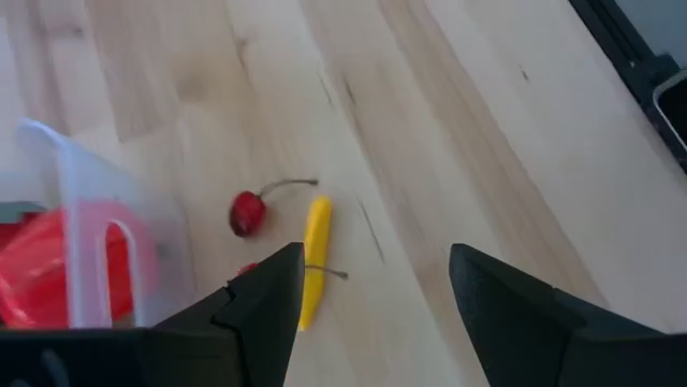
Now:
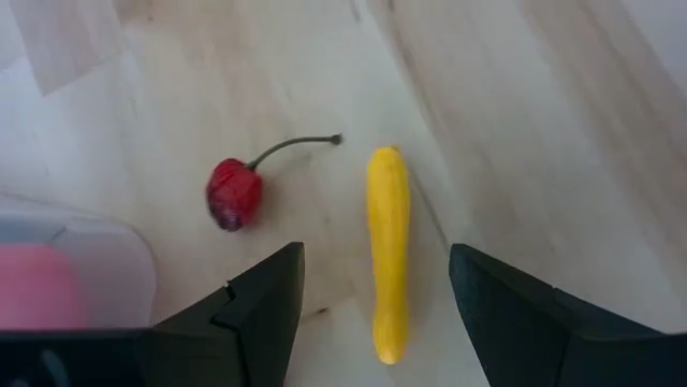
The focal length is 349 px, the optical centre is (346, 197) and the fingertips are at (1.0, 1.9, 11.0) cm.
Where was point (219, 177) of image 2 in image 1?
[239, 202]
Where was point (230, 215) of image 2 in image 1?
[243, 226]
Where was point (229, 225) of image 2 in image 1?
[241, 232]
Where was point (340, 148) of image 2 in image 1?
[315, 188]
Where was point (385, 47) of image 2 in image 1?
[349, 127]
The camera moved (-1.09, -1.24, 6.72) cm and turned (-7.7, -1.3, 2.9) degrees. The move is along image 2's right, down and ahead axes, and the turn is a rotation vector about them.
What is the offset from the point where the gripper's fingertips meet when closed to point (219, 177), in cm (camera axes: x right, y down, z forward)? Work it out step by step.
Same point in image 1: (239, 202)
Lens distortion: small
With the camera's turn undone = (239, 202) rotated by (7.7, 1.3, -2.9) degrees = (246, 160)
Disparity in x = 246 - 219 = 27 px
Pixels from centre = 246 - 346 = -100 px
Depth = (focal length * move right - pixels from centre * move ahead) / disparity = (349 * (-1.09) - (-100) * 6.72) / 27 = (-380.41 - (-672)) / 27 = 291.59 / 27 = 10.8 cm
Right of the camera = (x - centre x) * depth / focal length = (219 - 346) * 10.8 / 349 = -3.9 cm
Down from the camera = (y - centre y) * depth / focal length = (177 - 197) * 10.8 / 349 = -0.6 cm
From the fingertips = (right, down, depth) - fingertips = (-3.9, -0.6, 10.8) - (1.0, 1.9, 11.0) = (-4.9, -2.5, -0.2) cm
Between the fingers? no
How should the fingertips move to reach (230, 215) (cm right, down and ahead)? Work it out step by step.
Same point in image 1: (243, 226)
Lens distortion: small
With the camera's turn undone = (243, 226) rotated by (7.7, 1.3, -2.9) degrees = (252, 184)
Disparity in y = 184 - 215 = -31 px
Pixels from centre = 184 - 197 = -13 px
Depth = (focal length * move down - pixels from centre * move ahead) / disparity = (349 * (-1.24) - (-13) * 6.72) / (-31) = (-432.76 - (-87.36)) / (-31) = -345.4 / (-31) = 11.1 cm
Right of the camera = (x - centre x) * depth / focal length = (230 - 346) * 11.1 / 349 = -3.7 cm
Down from the camera = (y - centre y) * depth / focal length = (215 - 197) * 11.1 / 349 = 0.6 cm
From the fingertips = (right, down, depth) - fingertips = (-3.7, 0.6, 11.1) - (1.0, 1.9, 11.0) = (-4.7, -1.3, 0.1) cm
Between the fingers? maybe
